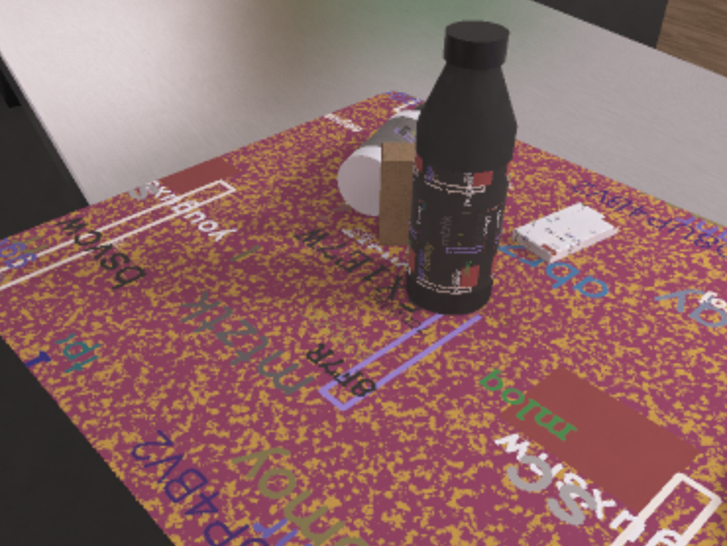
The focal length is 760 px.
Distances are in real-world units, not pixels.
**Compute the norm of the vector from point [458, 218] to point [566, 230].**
126 millimeters

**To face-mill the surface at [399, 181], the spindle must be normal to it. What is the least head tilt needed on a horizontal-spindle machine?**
0 deg

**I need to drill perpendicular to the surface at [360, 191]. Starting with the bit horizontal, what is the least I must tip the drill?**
0 deg

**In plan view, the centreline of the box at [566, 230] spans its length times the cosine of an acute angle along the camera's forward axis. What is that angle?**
54 deg

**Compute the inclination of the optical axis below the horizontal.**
37 deg

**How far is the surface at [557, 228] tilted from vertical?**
90 deg

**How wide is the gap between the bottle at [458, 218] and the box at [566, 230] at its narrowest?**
42 millimeters

